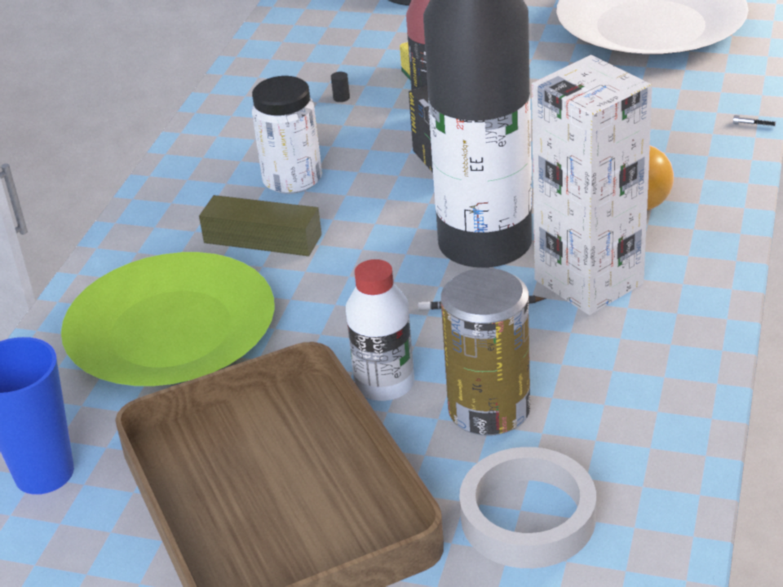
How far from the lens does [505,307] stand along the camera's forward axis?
3.504ft

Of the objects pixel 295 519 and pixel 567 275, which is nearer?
pixel 295 519

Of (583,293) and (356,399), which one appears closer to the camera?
(356,399)

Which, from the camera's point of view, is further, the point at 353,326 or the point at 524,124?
the point at 524,124

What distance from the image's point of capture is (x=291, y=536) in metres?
1.064

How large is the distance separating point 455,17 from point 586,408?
333 millimetres

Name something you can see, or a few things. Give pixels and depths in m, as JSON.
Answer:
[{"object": "tray", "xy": [279, 478], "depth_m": 1.113}, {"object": "plate", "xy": [652, 23], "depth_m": 1.649}]

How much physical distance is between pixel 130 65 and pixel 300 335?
7.591ft

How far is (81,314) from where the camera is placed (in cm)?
127.6

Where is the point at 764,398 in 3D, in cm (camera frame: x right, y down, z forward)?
(61.0, 17.1, 236.0)

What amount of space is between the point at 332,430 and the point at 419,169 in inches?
15.15

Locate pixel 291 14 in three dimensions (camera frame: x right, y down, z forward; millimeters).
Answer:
(-121, -337, 1742)

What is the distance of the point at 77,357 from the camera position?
122.5 centimetres

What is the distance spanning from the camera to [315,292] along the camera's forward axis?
1.301 metres

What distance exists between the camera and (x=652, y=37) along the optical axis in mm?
1623

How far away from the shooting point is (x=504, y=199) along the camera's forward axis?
1.270 m

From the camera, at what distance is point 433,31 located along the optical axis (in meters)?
1.186

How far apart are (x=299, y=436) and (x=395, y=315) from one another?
0.406ft
